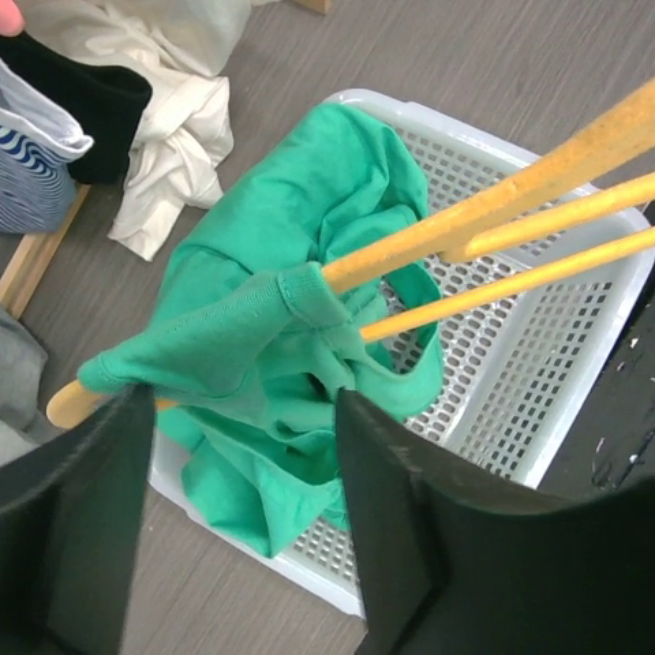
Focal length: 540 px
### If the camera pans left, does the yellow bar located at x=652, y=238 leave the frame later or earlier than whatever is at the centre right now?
Earlier.

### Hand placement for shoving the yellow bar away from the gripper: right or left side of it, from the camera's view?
Left.

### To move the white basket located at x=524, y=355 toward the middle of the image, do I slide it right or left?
Left.

